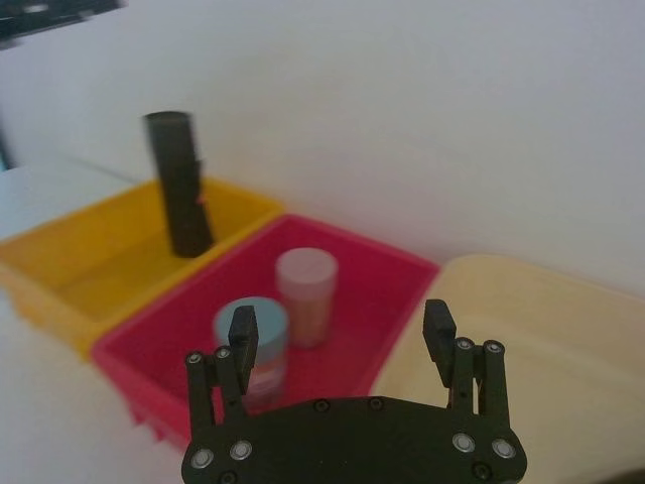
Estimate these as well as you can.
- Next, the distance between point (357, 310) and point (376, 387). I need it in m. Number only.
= 0.162
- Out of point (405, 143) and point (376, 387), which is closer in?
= point (376, 387)
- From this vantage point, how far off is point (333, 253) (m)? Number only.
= 0.411
